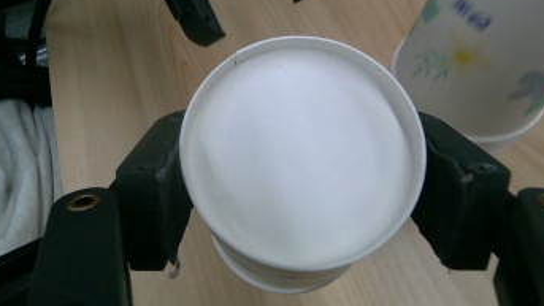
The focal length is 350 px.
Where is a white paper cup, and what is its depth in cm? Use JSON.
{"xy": [303, 156], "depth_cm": 7.9}
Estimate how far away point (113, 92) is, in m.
0.316
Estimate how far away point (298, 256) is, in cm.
7.0
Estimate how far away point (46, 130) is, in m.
0.311
